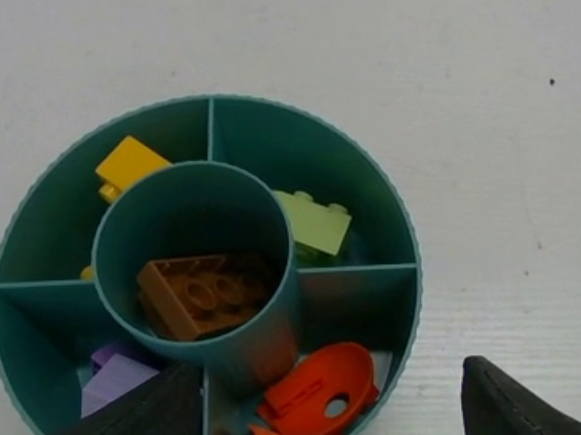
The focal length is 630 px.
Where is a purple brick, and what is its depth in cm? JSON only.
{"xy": [120, 375], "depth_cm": 19.7}
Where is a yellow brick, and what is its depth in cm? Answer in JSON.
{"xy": [131, 160], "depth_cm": 23.5}
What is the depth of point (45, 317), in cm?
23.9
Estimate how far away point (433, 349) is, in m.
0.308
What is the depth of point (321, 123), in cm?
23.9
